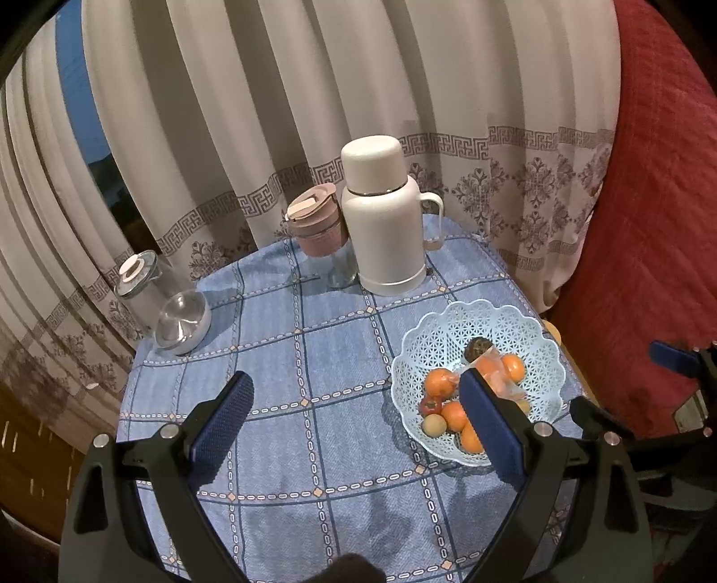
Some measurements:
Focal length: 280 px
> If I'm looking through this camera, how far away is pixel [331, 278] (mm)? A rough figure will do. Tell me briefly.
Along the camera's viewing axis, pixel [331, 278] is 523 millimeters out.
> Find the depth of the pale blue lattice basket located at [448, 332]. Use mm. A rough figure will do. Use a full sentence.
The pale blue lattice basket located at [448, 332] is at a depth of 362 millimeters.
